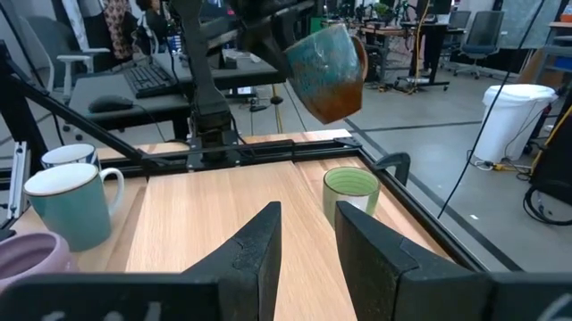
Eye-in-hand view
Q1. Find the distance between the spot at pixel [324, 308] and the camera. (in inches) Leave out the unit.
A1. 8.8

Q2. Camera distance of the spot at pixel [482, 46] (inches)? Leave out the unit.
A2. 178.7

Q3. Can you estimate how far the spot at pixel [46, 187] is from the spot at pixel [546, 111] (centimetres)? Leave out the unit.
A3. 313.2

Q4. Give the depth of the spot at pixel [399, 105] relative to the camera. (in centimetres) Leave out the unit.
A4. 382.4

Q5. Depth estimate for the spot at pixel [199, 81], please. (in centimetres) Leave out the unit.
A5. 62.2

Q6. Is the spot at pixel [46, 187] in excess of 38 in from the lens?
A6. no

